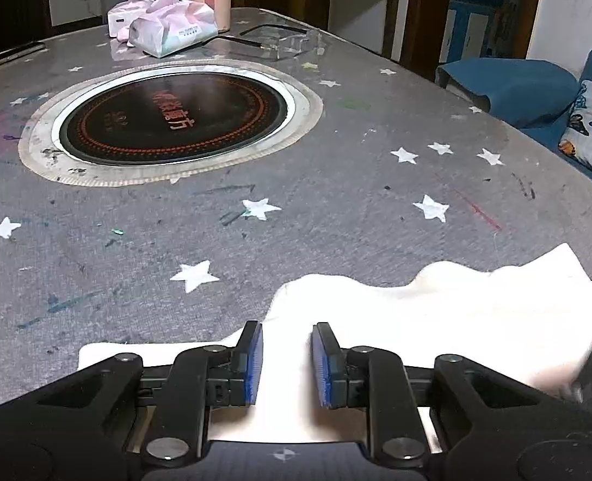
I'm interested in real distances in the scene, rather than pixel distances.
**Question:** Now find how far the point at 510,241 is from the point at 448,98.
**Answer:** Measured in 3D, the distance from the point at 448,98 to the point at 510,241 is 11.0 inches.

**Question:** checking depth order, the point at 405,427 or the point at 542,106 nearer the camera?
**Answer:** Of the point at 405,427 and the point at 542,106, the one in front from the camera's view is the point at 405,427.

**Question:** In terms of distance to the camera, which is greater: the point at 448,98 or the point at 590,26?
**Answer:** Out of the point at 448,98 and the point at 590,26, the one further from the camera is the point at 590,26.

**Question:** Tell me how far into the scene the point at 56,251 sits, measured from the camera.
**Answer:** The z-distance from the camera to the point at 56,251 is 8.6 inches.

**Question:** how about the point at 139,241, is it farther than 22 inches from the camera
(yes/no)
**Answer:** No.

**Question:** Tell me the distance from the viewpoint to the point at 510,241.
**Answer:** Along the camera's viewing axis, the point at 510,241 is 10.0 inches out.

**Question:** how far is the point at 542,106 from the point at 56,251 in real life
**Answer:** The vector from the point at 56,251 to the point at 542,106 has a length of 58.0 inches.

